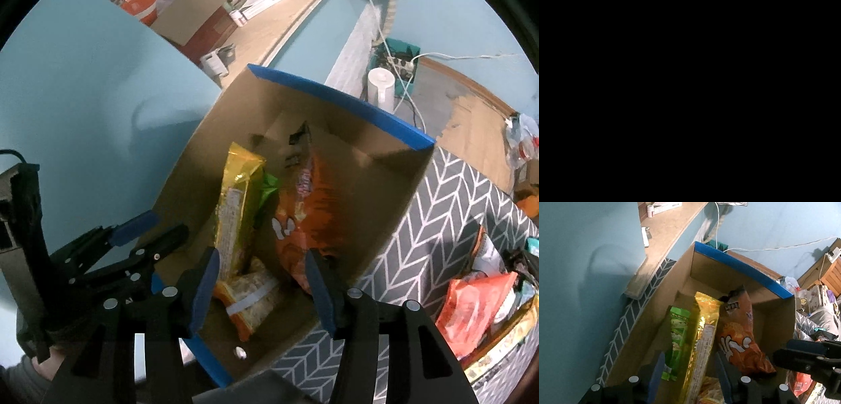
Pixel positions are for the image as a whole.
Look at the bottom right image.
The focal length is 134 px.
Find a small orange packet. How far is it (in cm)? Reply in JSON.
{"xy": [716, 403], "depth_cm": 15.9}
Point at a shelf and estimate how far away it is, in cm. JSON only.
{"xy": [667, 229], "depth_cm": 32.9}
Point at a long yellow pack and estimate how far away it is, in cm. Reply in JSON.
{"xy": [699, 347], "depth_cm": 18.1}
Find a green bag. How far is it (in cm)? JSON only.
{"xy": [678, 342], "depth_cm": 20.4}
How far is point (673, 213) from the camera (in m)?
0.37
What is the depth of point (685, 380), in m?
0.18
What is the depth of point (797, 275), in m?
1.07
